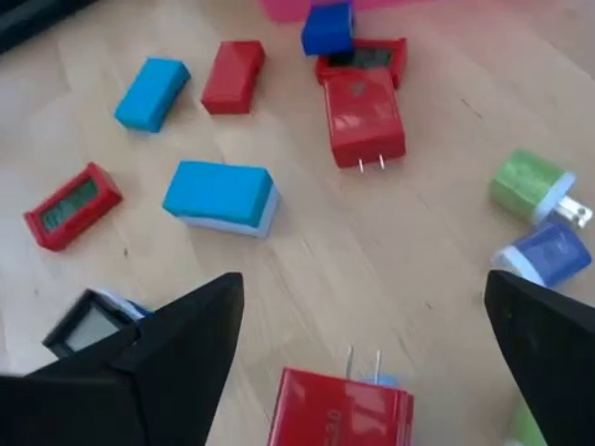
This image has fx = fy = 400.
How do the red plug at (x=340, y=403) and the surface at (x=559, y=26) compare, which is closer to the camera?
red plug at (x=340, y=403)
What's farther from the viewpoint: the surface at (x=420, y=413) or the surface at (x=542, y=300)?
surface at (x=420, y=413)
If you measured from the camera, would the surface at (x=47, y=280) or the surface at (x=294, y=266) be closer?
surface at (x=294, y=266)
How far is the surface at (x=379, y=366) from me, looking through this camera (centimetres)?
21.0
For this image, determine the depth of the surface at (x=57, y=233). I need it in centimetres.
29.6
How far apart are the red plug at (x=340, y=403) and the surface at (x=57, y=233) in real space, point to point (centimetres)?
24.7
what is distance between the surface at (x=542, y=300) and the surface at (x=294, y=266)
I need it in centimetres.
17.7
